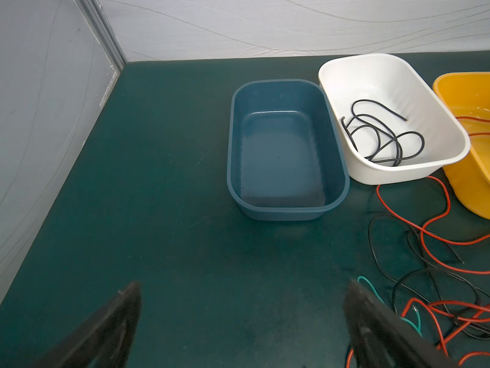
the blue bin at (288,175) left-right relation to gripper = Right
